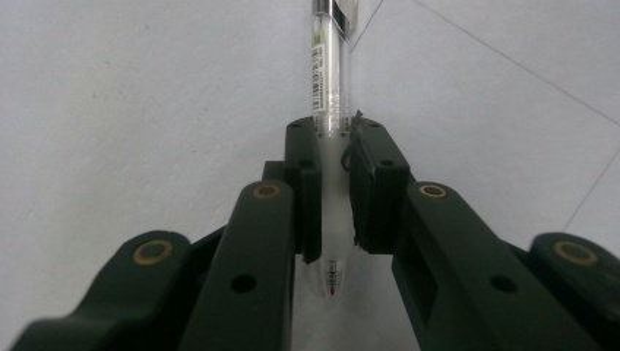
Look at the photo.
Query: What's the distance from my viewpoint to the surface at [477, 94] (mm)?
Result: I'd estimate 104mm.
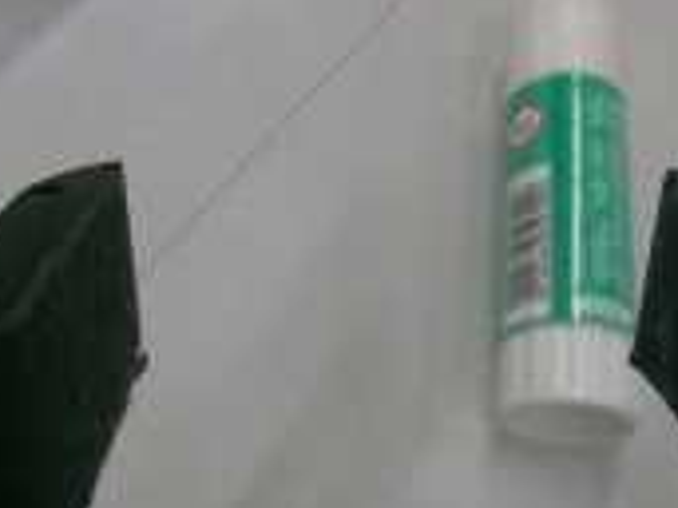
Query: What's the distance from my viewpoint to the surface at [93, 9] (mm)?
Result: I'd estimate 209mm.
